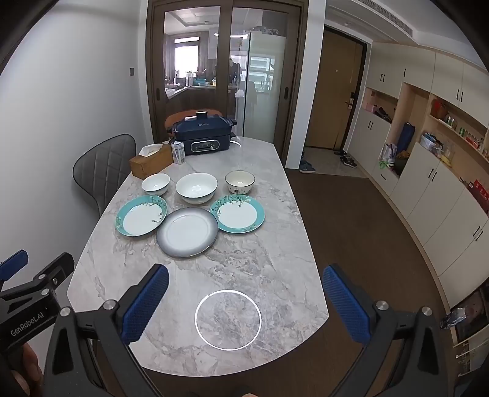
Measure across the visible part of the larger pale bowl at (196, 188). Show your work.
Real span ≈ 16.2 cm
Edge pixels: (175, 188), (216, 188)
Apparent span = 216 - 175 = 41 px
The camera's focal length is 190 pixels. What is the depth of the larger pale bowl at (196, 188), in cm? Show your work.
Distance = focal length × real span / apparent span = 190 × 16.2 / 41 = 75.1 cm
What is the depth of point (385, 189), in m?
2.486
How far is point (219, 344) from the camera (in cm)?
34.7
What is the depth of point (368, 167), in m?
2.880
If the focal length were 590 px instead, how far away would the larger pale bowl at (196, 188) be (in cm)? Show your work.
Distance = focal length × real span / apparent span = 590 × 16.2 / 41 = 233.1 cm
